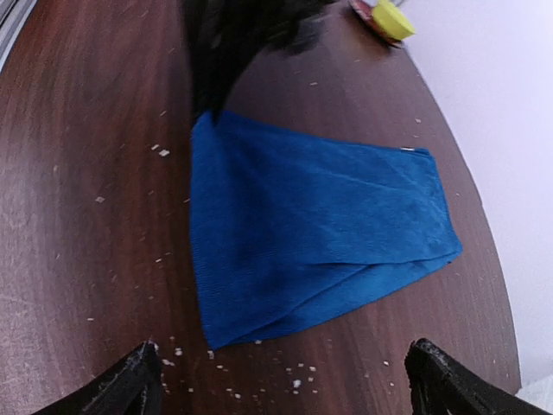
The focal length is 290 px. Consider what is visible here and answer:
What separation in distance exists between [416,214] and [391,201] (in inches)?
1.65

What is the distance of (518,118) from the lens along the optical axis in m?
0.425

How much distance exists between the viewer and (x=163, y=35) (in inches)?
8.28

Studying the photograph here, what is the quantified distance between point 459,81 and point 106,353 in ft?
2.346

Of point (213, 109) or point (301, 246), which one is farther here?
point (301, 246)

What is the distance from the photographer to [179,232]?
0.163 meters

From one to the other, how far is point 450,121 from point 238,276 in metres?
0.592

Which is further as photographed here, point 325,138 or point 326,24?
point 326,24

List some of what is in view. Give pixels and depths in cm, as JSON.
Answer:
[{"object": "blue towel", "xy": [311, 217], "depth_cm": 21.2}]

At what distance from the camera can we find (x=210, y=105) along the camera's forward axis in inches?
6.10

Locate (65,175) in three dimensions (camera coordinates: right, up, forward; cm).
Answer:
(-12.2, 1.7, 13.4)

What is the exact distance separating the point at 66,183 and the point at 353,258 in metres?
0.202

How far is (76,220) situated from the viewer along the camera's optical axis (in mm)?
131

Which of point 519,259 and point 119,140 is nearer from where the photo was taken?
point 119,140

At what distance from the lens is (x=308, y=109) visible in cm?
27.4

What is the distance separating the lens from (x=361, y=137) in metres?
0.307

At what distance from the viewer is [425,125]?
448 millimetres

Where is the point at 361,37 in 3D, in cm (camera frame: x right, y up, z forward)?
(14.6, 30.4, 45.8)
